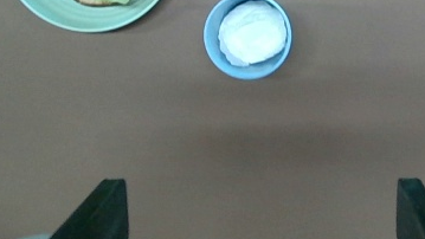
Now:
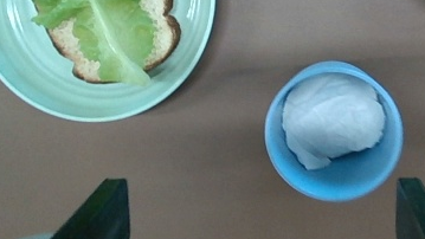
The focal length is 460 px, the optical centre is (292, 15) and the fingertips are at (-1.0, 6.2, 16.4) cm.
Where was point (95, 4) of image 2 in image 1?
out of view
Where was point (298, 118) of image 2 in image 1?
[230, 34]
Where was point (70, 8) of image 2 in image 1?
out of view
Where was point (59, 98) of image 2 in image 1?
[59, 14]
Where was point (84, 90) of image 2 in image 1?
[78, 10]
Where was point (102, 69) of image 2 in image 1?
out of view
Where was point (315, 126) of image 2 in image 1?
[241, 40]
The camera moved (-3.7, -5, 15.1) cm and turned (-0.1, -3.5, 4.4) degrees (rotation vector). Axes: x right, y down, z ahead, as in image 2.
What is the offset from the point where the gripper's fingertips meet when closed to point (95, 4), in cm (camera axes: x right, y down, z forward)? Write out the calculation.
Same point in image 1: out of view, so can't triangulate
Depth by eye ≈ 33.4 cm
Right of the camera = (x - centre x) × depth / focal length = (95 - 292) × 33.4 / 460 = -14.3 cm
Down from the camera = (y - centre y) × depth / focal length = (4 - 15) × 33.4 / 460 = -0.8 cm
From the fingertips = (right, down, depth) - fingertips = (-14.3, -0.8, 33.4) - (-1.0, 6.2, 16.4) = (-13.3, -7.0, 17.0) cm
Between the fingers? no
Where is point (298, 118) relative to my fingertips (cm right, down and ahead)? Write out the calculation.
Same point in image 1: (230, 34)
Lens distortion: small
With the camera's turn undone = (230, 34) rotated by (0.1, 3.5, -4.4) degrees = (260, 37)
Parallax in y = 37 - 118 = -81 px
Pixels from centre = 37 - 15 = 22 px
Depth = (focal length × move down - pixels from centre × move ahead) / parallax = (460 × (-5) - 22 × 15.1) / (-81) = (-2300 - 332.2) / (-81) = -2632.2 / (-81) = 32.5 cm
Right of the camera = (x - centre x) × depth / focal length = (298 - 292) × 32.5 / 460 = 0.4 cm
Down from the camera = (y - centre y) × depth / focal length = (118 - 15) × 32.5 / 460 = 7.3 cm
From the fingertips = (right, down, depth) - fingertips = (0.4, 7.3, 32.5) - (-1.0, 6.2, 16.4) = (1.4, 1.1, 16.1) cm
Between the fingers? no
